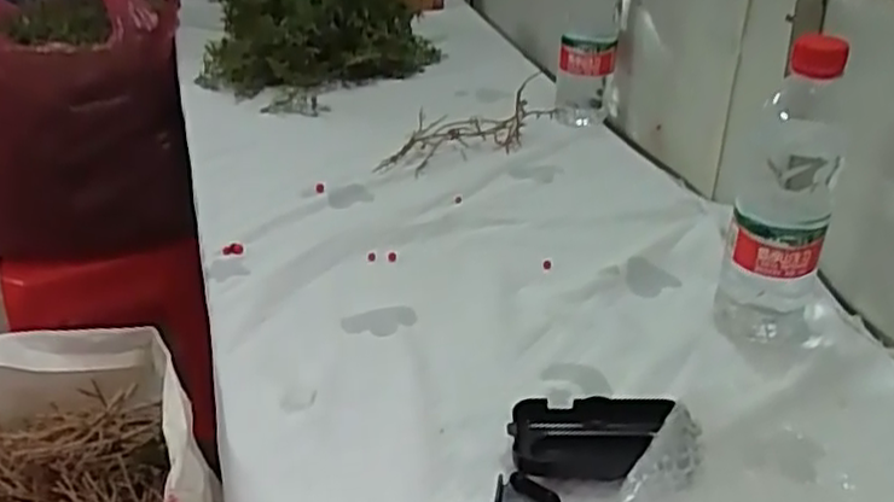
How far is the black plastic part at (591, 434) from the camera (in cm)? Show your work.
Opposite edges: (507, 424), (660, 428)
Physical span ~ 9.3 cm
Span in pixels = sqrt((660 - 507)**2 + (428 - 424)**2) = 153 px
Focal length ~ 820 px
Depth = focal length * physical span / span in pixels = 820 * 9.3 / 153 = 49.8 cm
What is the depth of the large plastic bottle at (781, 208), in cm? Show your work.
Opposite edges: (819, 34), (754, 341)
Physical span ~ 21.1 cm
Span in pixels = sqrt((819 - 754)**2 + (341 - 34)**2) = 314 px
Depth = focal length * physical span / span in pixels = 820 * 21.1 / 314 = 55.1 cm
